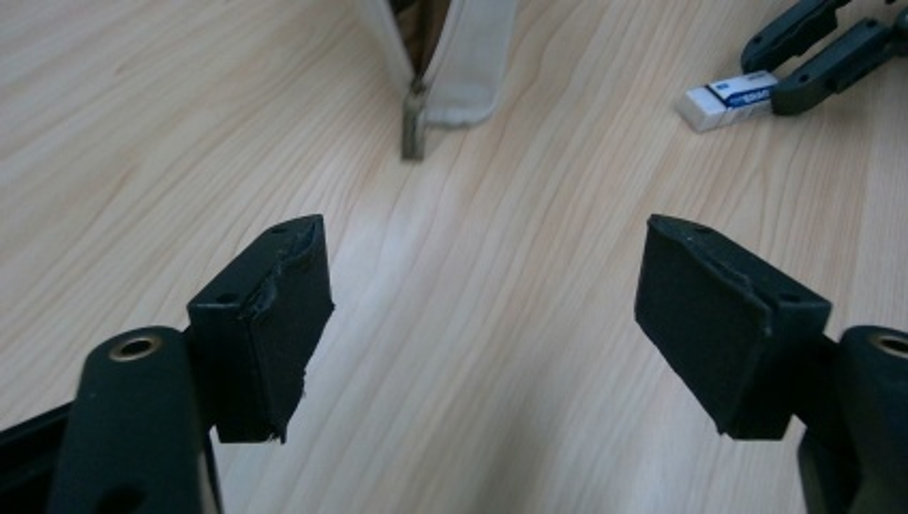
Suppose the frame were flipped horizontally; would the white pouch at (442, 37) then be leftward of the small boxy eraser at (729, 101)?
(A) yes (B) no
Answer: (B)
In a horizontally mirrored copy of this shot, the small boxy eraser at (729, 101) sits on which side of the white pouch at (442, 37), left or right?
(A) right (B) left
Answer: (B)
